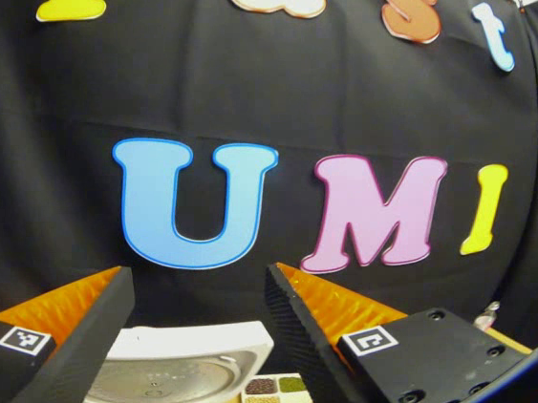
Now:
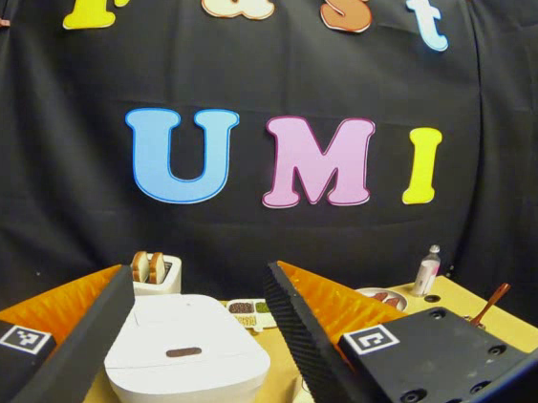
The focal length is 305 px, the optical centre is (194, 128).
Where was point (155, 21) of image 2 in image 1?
[162, 13]
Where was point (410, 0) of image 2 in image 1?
[474, 8]
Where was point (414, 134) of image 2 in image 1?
[482, 173]
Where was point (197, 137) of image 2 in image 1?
[216, 182]
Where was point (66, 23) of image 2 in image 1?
[41, 13]
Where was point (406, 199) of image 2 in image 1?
[464, 249]
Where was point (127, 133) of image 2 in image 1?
[115, 171]
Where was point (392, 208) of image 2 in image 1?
[447, 260]
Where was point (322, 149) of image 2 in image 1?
[384, 198]
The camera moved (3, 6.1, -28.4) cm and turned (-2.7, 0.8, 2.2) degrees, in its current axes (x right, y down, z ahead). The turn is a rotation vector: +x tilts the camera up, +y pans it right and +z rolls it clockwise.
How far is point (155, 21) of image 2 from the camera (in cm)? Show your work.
Match in image 1: (162, 13)
Lens distortion: too large to triangulate
Depth ~ 92.8 cm
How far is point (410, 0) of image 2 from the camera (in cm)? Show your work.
Match in image 1: (474, 8)
Lens distortion: too large to triangulate
Depth ~ 85.6 cm
